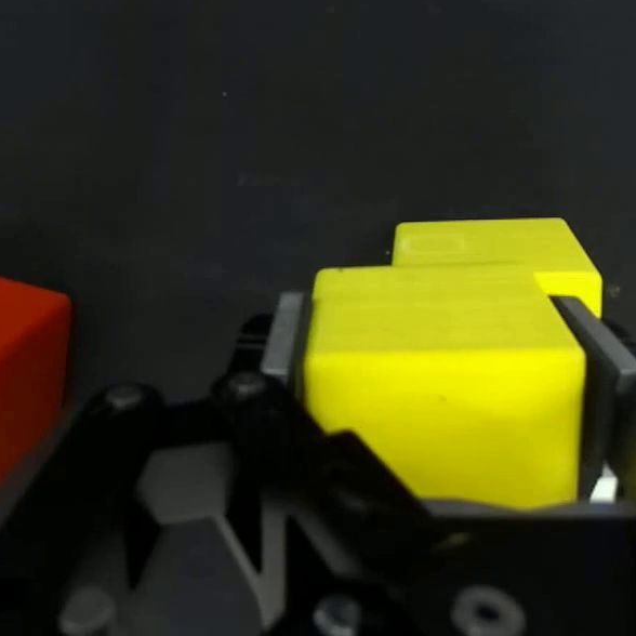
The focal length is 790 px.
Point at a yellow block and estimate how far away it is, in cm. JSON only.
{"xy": [442, 350], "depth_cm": 14.3}
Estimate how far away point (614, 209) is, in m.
0.241
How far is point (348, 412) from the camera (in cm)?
14.7
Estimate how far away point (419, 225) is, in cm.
24.4
